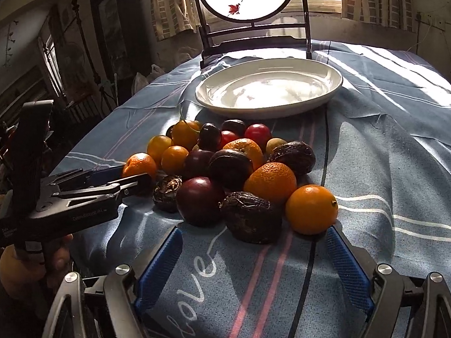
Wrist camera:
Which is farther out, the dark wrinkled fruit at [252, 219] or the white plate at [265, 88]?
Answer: The white plate
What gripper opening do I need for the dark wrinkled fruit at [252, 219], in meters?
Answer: 0.047 m
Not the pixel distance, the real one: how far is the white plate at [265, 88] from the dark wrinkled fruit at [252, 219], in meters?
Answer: 0.291 m
